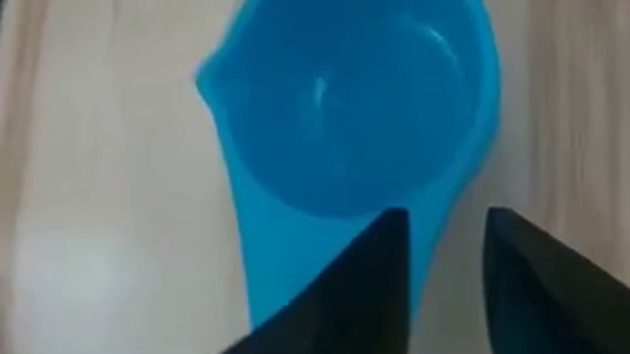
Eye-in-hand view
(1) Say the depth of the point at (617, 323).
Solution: approximately 6.3 centimetres
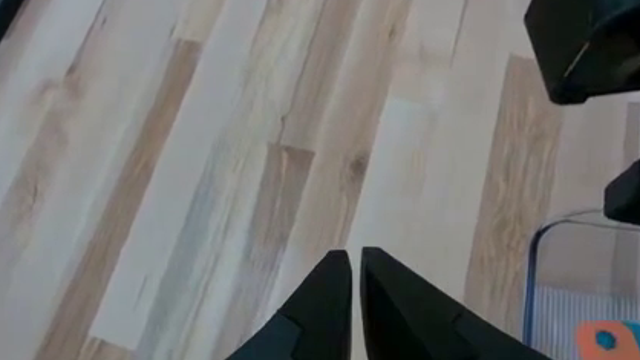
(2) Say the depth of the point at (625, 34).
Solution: approximately 13.7 centimetres
